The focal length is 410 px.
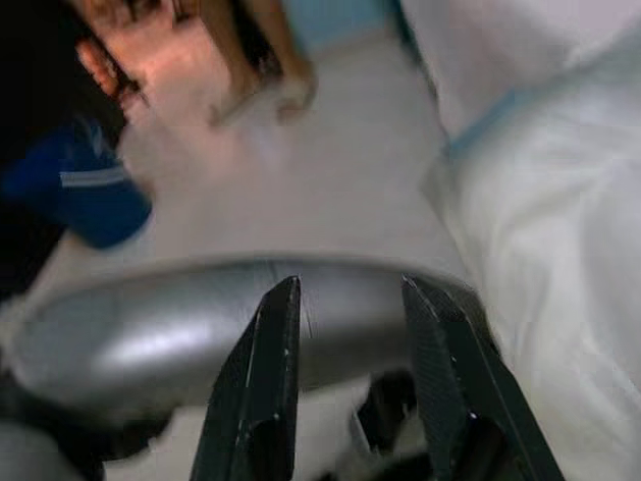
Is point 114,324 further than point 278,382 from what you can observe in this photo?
Yes

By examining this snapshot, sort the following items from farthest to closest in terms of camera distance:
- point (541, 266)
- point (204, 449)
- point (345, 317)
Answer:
point (345, 317) > point (541, 266) > point (204, 449)

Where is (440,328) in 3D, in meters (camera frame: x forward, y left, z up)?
(0.084, -0.024, -0.018)

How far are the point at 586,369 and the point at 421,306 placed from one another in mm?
97

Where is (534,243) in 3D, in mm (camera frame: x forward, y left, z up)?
(179, -92, -1)

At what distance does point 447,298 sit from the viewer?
0.095m

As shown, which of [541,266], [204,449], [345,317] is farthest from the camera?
[345,317]

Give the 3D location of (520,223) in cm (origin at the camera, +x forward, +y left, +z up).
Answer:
(18.5, -8.9, 0.7)

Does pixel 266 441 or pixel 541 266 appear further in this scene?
pixel 541 266

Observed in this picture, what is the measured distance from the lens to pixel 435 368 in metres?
0.083

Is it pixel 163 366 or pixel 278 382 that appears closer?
pixel 278 382

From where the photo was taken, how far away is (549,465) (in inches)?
2.52

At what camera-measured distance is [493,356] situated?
79 mm

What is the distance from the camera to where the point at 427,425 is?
8.5 cm

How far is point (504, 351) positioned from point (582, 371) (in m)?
0.031

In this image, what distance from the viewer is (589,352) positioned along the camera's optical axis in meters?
0.152

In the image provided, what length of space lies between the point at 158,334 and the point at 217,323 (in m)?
0.030

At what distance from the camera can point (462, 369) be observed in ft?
0.246

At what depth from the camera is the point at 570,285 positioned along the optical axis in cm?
16.8

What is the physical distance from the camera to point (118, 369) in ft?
0.655

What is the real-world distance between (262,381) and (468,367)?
3.7 centimetres

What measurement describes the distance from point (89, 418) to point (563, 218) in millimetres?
241
